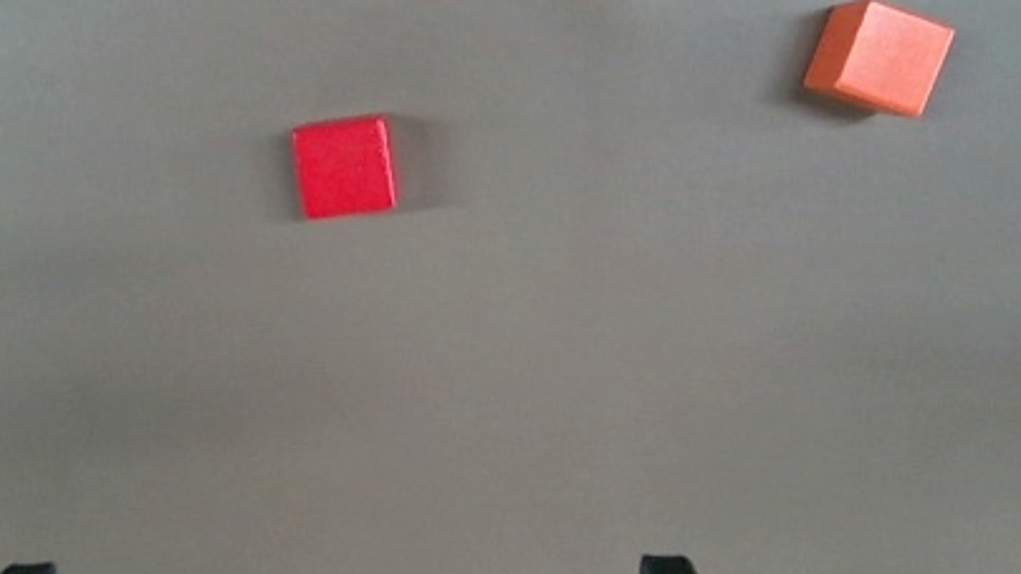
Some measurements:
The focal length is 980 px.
Of two statements, 'the red block at <344, 158> is left of the centre' and 'the red block at <344, 158> is right of the centre', which is false, the first or the second?
Answer: The second
Would you need to add to the red block at <344, 158>'s x-coordinate to reach the centre's x?
Answer: Yes
To tow the orange-red cube at <878, 59> toward the nearer side edge of the picture, do you pull it left?
Answer: No
